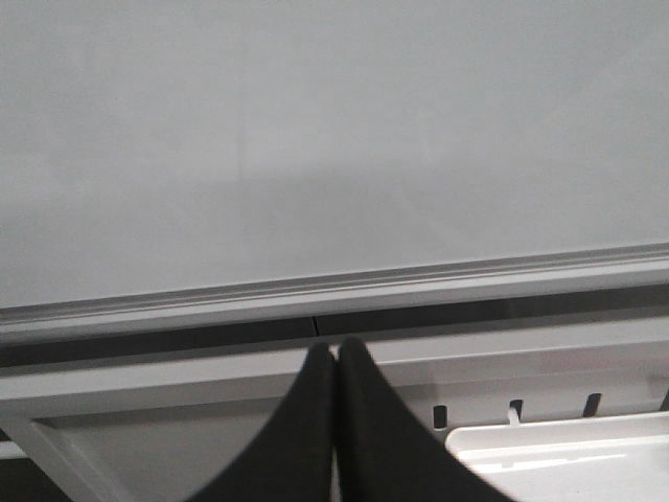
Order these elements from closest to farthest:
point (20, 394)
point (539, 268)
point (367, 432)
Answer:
1. point (367, 432)
2. point (539, 268)
3. point (20, 394)

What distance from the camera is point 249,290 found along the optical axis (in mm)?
210

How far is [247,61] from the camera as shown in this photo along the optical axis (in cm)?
15.7

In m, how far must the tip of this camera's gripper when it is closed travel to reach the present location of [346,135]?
0.09

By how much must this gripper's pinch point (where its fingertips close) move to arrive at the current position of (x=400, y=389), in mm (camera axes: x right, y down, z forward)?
(31, 45, 147)

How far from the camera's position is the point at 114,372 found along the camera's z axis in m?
0.25

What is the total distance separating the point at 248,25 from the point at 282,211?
66 mm

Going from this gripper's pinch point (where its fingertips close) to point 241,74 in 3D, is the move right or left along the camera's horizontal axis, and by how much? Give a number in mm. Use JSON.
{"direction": "left", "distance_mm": 31}

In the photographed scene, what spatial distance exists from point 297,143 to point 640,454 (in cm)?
23.5

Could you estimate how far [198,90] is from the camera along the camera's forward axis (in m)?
0.16

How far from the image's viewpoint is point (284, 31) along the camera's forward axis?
0.15 meters

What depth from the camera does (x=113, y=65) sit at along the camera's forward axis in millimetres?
157

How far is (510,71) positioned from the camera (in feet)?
0.54

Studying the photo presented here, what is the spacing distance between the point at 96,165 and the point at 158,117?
3.0cm

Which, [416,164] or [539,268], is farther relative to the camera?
[539,268]

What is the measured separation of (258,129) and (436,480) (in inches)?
5.21

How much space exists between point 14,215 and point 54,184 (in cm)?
2.3

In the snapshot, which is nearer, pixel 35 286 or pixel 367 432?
pixel 367 432

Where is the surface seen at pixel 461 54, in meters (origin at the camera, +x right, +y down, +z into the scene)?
(0.038, -0.057, 0.159)

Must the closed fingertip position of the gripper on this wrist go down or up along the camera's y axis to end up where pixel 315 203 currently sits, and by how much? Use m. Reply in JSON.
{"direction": "up", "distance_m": 0.045}

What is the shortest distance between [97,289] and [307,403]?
15.7cm

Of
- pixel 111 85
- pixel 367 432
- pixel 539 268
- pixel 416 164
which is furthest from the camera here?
pixel 539 268

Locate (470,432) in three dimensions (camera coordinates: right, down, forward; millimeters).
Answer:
(70, 102, 274)

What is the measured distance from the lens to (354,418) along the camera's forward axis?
3.19 inches

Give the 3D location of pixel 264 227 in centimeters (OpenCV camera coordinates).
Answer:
(-2.8, -0.5, 19.5)

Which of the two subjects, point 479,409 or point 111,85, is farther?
point 479,409

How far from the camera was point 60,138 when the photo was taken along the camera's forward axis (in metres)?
0.17
